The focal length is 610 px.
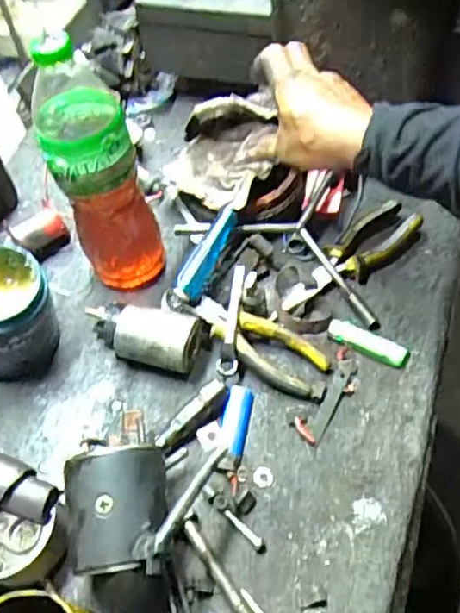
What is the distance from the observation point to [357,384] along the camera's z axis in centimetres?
58.8

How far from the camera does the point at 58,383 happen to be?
602mm

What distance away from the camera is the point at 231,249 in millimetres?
644

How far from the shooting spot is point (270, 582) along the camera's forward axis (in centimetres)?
50.0

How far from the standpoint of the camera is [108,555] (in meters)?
0.45

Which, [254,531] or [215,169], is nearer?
[254,531]

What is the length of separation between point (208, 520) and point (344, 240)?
0.31m

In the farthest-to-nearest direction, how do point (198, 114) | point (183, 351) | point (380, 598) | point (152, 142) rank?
point (152, 142) > point (198, 114) > point (183, 351) > point (380, 598)

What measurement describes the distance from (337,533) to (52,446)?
26.4cm

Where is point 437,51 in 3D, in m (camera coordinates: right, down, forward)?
(0.223, -0.275, 0.650)

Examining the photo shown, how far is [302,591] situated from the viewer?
0.50 meters

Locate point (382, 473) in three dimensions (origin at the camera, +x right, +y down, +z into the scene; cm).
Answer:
(13.3, 14.6, 53.4)

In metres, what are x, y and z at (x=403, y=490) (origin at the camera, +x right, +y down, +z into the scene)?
(0.150, 0.158, 0.528)

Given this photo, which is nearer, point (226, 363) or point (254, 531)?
point (254, 531)

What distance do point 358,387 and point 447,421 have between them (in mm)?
823

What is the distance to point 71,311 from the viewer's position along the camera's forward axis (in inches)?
25.47

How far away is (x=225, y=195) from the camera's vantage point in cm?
61.9

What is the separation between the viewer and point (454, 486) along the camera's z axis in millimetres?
1313

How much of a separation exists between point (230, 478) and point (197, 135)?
0.36 m

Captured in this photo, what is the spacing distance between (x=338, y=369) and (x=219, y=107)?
0.29 metres

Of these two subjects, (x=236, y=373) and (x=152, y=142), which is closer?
(x=236, y=373)

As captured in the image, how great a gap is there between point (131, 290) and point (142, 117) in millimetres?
254

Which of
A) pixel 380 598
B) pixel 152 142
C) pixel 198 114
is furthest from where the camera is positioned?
pixel 152 142
